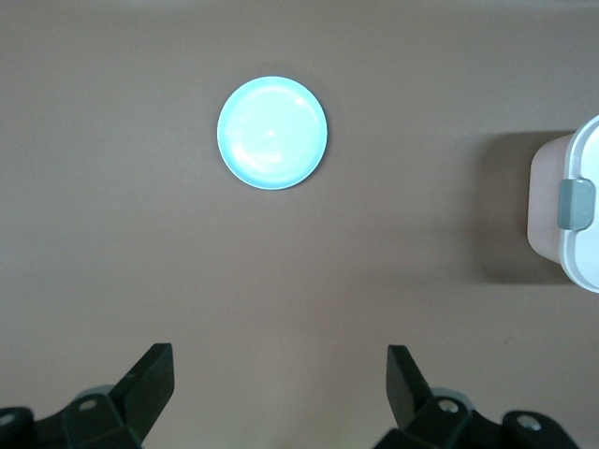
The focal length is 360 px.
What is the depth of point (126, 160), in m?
0.645
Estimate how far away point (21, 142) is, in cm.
65.3
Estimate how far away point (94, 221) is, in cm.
66.2
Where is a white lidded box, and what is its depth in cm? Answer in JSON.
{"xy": [574, 210], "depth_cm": 45.6}
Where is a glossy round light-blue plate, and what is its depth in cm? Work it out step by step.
Position in the image: (272, 133)
Edge pixels: (247, 184), (297, 82)
Apparent span = √((297 - 247)² + (184 - 82)²) = 114 px
Real span ≈ 18.7 cm
Depth = focal length × real span / apparent span = 360 × 18.7 / 114 = 59.1 cm
